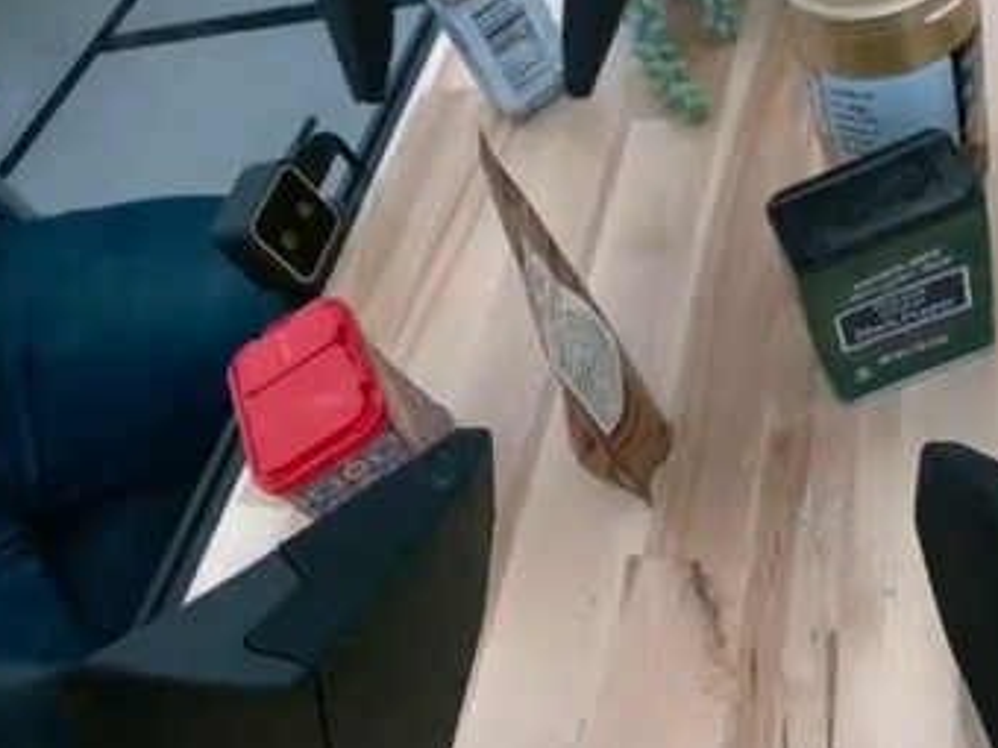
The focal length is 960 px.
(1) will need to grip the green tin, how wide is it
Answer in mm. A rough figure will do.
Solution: approx. 57mm
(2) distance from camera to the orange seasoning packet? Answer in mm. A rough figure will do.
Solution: approx. 300mm
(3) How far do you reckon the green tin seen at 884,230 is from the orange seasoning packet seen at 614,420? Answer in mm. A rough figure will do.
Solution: approx. 101mm
